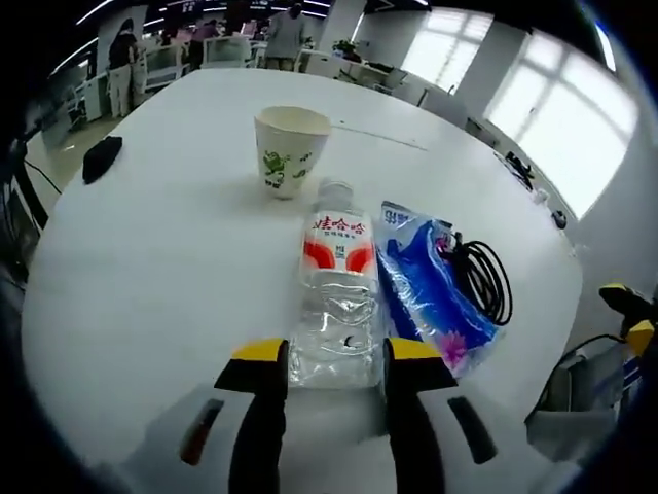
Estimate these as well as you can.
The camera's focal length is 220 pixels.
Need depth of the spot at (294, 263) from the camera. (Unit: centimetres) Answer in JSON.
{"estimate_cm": 18.0}
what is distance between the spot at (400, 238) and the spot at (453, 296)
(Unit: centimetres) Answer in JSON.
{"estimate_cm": 7.2}
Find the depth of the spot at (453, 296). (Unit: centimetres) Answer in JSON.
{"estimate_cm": 15.9}
